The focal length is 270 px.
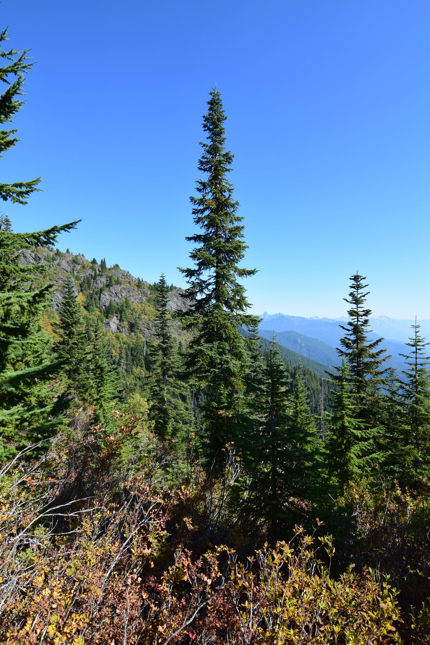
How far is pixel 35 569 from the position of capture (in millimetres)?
3482

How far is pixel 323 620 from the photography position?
3098mm

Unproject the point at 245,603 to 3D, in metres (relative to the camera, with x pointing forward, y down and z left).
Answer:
(3.54, 3.72, -0.40)

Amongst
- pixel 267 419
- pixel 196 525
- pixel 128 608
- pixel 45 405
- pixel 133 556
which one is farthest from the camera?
pixel 45 405

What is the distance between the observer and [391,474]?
13781mm

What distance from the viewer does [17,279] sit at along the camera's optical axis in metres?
8.55

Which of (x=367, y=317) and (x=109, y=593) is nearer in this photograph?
(x=109, y=593)

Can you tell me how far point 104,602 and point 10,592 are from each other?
1171 millimetres

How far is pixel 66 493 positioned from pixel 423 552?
8.34m

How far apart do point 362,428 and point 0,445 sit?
613 inches

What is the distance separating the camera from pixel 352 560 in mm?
5172

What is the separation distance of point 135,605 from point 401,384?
55.0 feet

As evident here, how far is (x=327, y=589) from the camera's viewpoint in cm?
305

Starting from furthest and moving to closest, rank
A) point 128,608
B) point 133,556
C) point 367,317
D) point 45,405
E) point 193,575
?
1. point 367,317
2. point 45,405
3. point 133,556
4. point 193,575
5. point 128,608

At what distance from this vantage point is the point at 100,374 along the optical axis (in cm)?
2041

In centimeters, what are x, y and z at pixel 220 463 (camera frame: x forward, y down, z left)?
(1010, 534, -19)

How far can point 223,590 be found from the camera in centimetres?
351

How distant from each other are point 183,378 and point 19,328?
7.00 metres

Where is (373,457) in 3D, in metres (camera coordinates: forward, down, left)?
(12.84, 6.50, -7.61)

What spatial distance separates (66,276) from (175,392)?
16969 millimetres

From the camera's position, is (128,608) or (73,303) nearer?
(128,608)

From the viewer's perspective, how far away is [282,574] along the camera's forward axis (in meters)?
3.47

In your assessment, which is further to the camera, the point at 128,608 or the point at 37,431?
the point at 37,431
